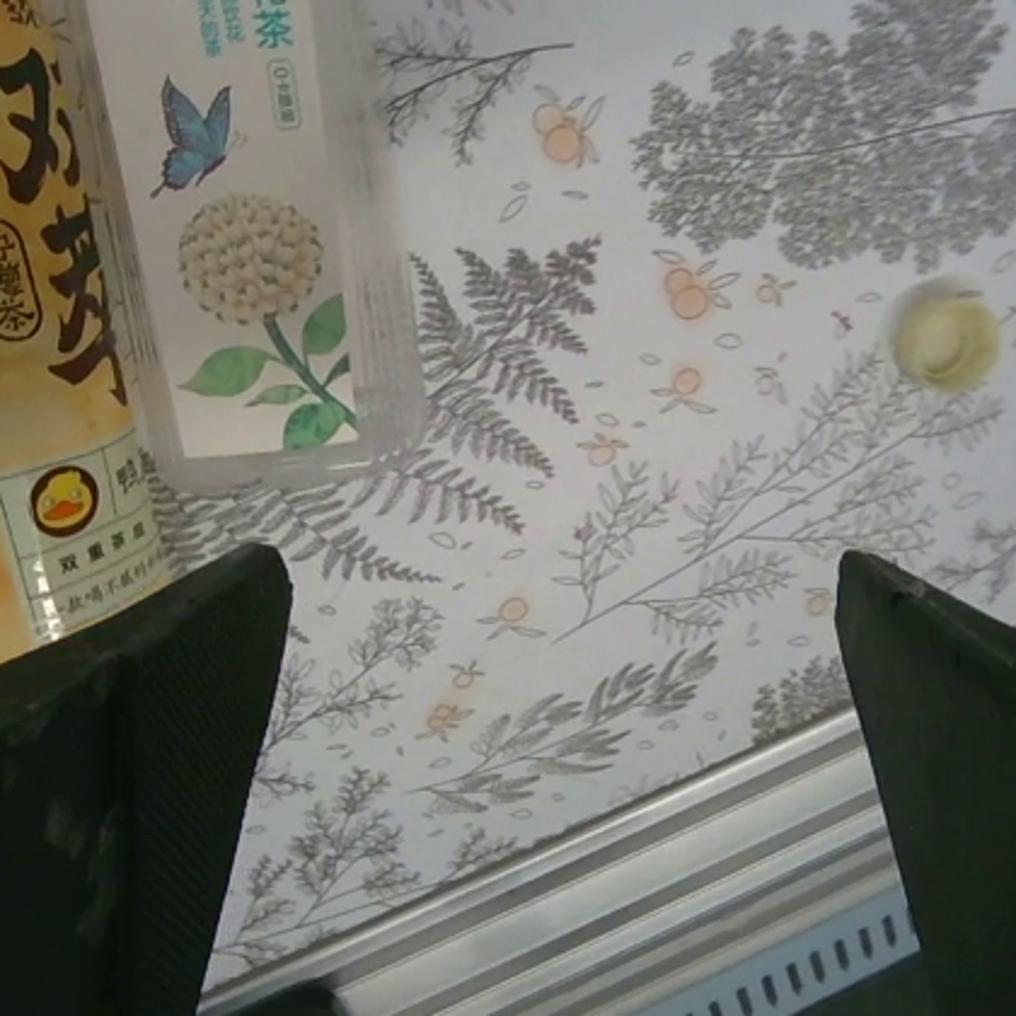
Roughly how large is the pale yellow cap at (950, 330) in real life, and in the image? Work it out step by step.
Physical size ≈ 3.0 cm
Endpoints: (932, 385), (963, 293)
Size in the image = √((963 − 932)² + (385 − 293)²) = 97 px
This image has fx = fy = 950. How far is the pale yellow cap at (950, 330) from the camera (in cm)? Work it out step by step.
Depth = focal length × physical size / size in the image = 950 × 3.0 / 97 = 29.4 cm
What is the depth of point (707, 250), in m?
0.279
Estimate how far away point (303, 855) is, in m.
0.306
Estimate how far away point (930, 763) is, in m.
0.113
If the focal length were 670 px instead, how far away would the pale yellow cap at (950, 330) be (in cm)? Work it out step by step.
Depth = focal length × physical size / size in the image = 670 × 3.0 / 97 = 20.7 cm
